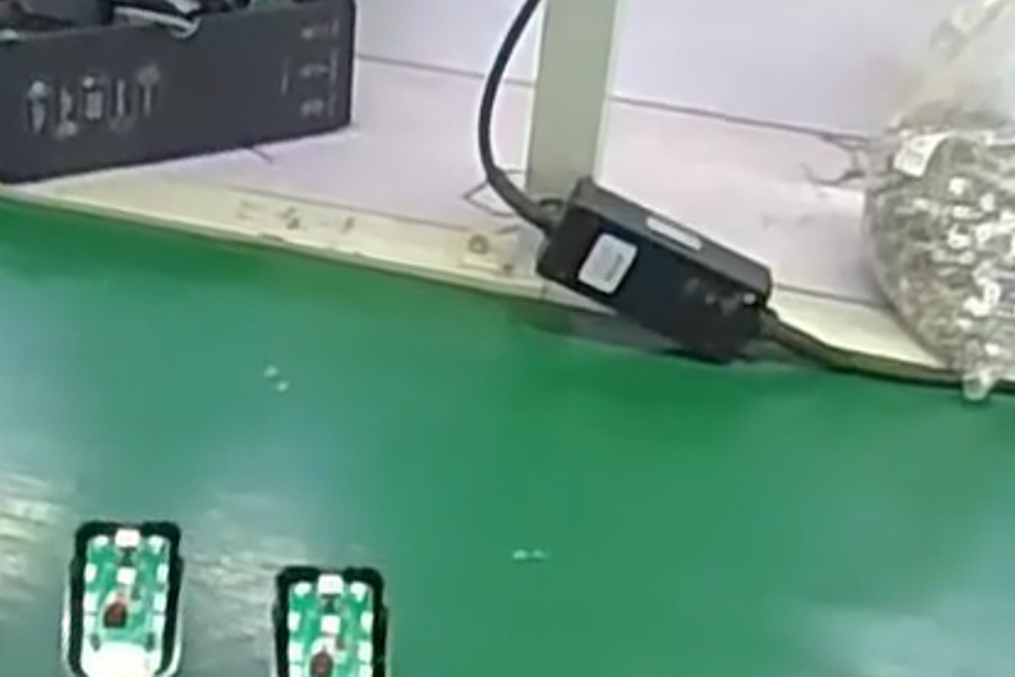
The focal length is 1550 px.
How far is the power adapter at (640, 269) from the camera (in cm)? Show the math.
Endpoints: (550, 231), (760, 334)
True size ≈ 12.1 cm
Size in the image = sqrt((760 - 550)^2 + (334 - 231)^2) = 234 px
Depth = focal length * true size / size in the image = 1550 * 12.1 / 234 = 80.1 cm
